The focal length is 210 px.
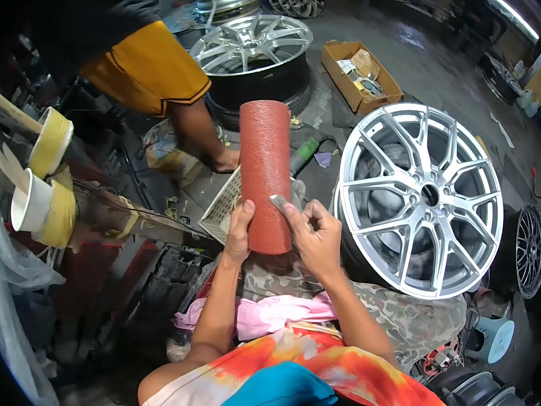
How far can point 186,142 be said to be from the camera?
0.808 meters

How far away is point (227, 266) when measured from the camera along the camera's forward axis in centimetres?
37.1

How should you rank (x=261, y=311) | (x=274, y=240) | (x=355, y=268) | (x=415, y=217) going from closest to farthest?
1. (x=274, y=240)
2. (x=261, y=311)
3. (x=415, y=217)
4. (x=355, y=268)

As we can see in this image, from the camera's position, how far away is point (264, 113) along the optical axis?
30.5cm

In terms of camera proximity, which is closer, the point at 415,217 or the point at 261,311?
the point at 261,311

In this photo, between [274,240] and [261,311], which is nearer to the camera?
[274,240]

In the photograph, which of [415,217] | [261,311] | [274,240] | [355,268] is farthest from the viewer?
[355,268]

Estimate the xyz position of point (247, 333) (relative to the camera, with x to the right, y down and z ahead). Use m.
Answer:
(-0.057, 0.285, 0.390)

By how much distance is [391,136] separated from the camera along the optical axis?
26.96 inches

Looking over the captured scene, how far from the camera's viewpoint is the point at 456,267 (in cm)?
40.2

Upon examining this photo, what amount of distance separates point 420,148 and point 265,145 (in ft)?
1.643

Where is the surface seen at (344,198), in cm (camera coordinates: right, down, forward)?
(17.9, -1.1, 48.0)

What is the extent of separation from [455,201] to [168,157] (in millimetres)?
1063

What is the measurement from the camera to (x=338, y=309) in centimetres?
31.0

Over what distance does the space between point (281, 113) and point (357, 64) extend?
0.999 m

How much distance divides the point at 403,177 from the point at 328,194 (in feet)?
1.285

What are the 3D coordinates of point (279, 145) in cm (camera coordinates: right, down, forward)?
(1.3, -9.1, 31.9)

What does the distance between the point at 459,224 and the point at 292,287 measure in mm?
728

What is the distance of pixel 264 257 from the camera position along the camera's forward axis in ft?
1.362

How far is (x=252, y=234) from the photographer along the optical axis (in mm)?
343

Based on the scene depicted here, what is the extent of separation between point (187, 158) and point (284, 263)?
672 millimetres

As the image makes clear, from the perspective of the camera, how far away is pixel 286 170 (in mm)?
337
